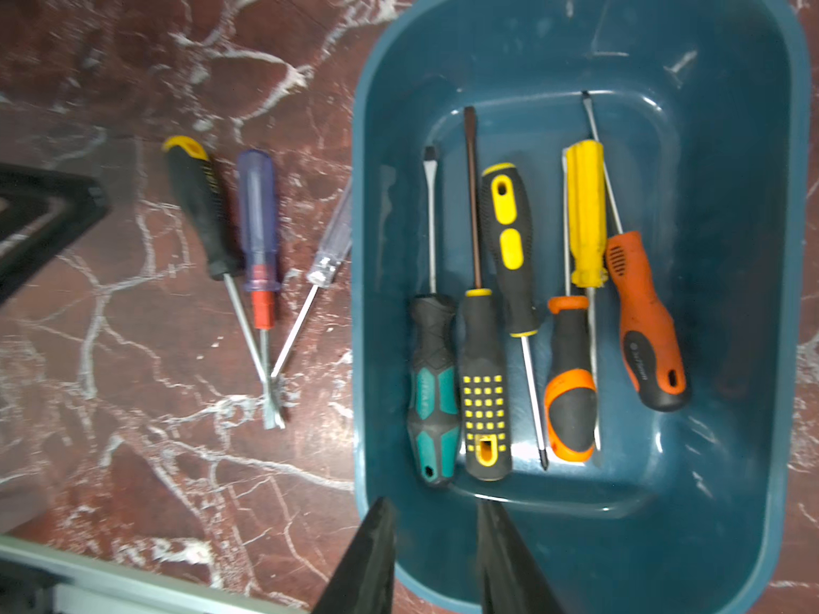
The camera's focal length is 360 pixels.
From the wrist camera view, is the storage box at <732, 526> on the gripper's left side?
no

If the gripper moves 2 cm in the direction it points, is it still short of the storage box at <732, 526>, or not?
yes

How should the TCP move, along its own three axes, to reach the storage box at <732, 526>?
12.0 cm right, 4.7 cm down, 3.2 cm forward

